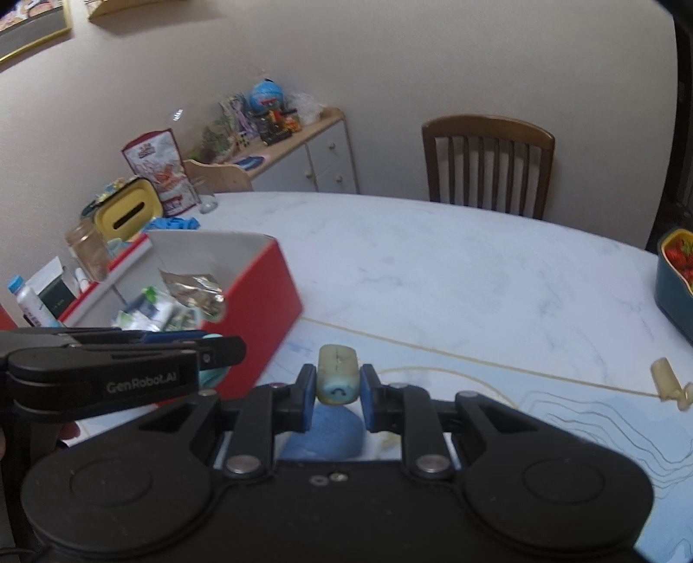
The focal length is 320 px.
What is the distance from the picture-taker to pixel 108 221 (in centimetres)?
58.6

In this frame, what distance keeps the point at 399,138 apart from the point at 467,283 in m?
0.92

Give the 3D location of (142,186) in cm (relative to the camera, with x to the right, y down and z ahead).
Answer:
(-47.5, -26.5, 64.3)

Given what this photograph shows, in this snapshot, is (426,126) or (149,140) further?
(426,126)

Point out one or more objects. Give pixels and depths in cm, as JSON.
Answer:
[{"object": "mat", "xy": [585, 416], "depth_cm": 22.8}]

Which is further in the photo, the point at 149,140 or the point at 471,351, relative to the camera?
the point at 149,140

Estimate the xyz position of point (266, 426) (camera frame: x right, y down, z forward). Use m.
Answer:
(-0.018, 0.032, 0.073)

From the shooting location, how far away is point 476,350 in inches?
12.47

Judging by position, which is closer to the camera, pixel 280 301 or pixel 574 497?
pixel 574 497

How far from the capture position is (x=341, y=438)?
277 mm

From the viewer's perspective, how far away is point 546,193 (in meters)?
0.89

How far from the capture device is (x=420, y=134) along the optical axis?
1.06 m

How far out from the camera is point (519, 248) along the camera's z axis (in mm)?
417

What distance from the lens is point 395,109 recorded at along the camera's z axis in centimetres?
102.4

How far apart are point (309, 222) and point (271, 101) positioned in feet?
2.57

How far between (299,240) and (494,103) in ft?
2.84

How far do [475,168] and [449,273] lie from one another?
2.653 ft

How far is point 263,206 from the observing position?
665mm
